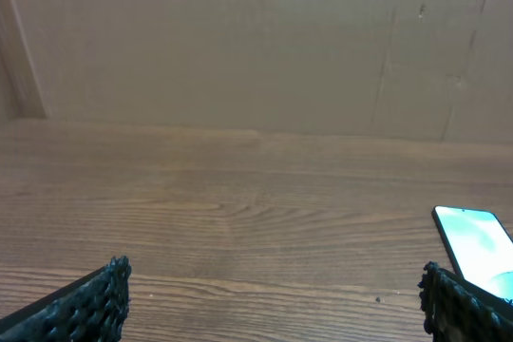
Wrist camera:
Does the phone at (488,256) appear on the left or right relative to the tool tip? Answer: right
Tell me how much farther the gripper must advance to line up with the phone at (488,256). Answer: approx. 18.8 cm
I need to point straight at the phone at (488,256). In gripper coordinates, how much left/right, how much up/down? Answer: 22.8 cm to the right, 15.7 cm down
